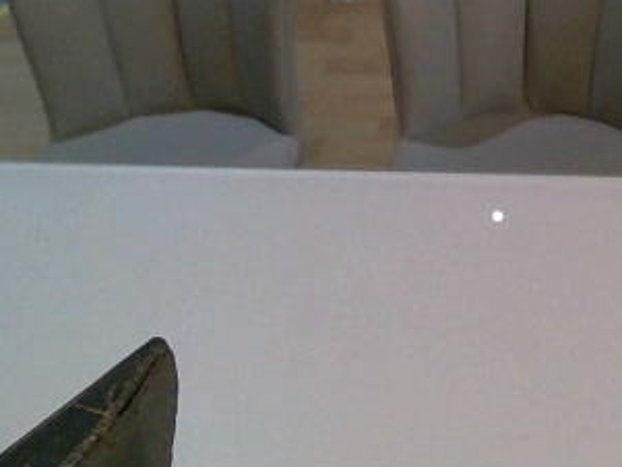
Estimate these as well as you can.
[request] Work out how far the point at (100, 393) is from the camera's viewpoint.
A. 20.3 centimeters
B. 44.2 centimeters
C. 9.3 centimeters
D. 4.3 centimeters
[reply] C
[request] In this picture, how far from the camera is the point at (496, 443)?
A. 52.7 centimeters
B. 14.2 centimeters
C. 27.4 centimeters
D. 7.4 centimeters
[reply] A
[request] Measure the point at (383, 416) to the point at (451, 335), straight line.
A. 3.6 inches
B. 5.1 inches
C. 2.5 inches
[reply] A
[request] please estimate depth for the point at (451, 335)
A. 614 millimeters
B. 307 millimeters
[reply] A
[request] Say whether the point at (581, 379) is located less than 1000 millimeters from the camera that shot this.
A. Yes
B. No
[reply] A
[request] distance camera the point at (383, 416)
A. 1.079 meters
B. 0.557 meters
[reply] B
